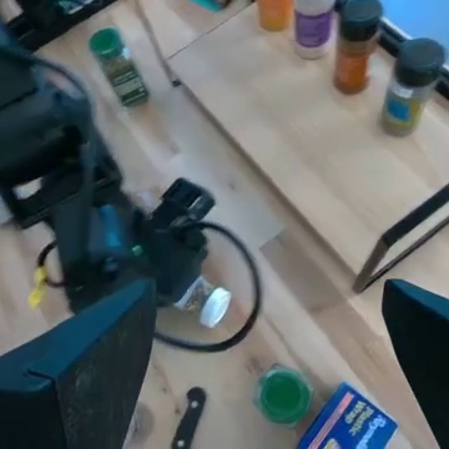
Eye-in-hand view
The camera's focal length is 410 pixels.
If a zoomed-in crop is centered on the orange-filled jar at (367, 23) and I want it on the white cap at (217, 303) instead, which way do I slide the crop, left or right?
Options: right | left
=> left
Would shoving the orange-filled jar rightward bring it closer to the middle of the picture?
Options: no | yes
=> no
Looking from the bottom of the picture upward, is the orange-filled jar seen earlier than the white cap at (217, 303)?
Options: yes | no
=> no
